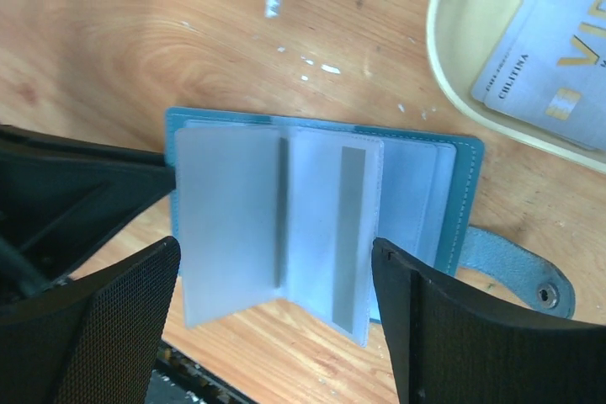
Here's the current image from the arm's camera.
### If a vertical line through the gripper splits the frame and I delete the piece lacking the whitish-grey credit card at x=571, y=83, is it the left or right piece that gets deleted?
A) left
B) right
A)

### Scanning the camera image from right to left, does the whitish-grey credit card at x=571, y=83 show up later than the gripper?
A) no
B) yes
A)

